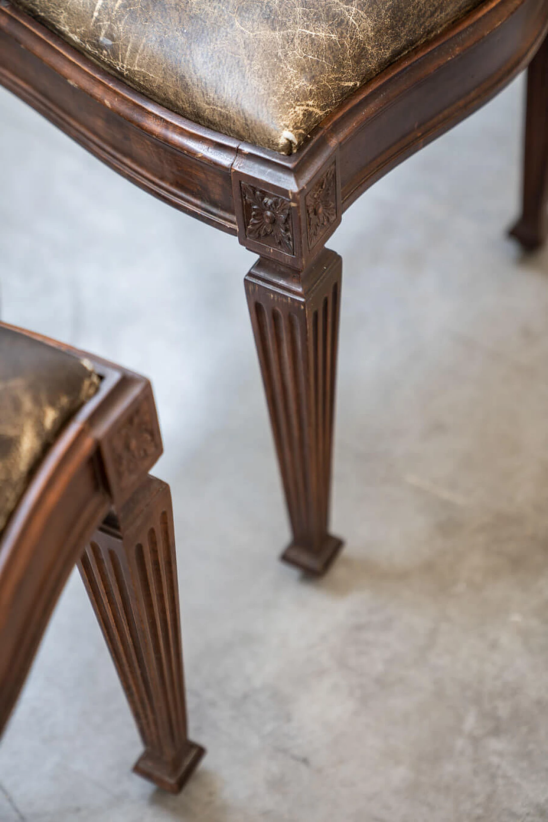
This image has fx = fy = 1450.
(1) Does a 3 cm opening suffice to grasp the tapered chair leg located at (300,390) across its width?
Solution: No.
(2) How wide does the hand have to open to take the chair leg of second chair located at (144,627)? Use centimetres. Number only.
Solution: 5.5
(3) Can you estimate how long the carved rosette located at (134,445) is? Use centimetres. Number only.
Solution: 5.7
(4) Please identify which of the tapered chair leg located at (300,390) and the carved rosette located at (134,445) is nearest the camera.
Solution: carved rosette
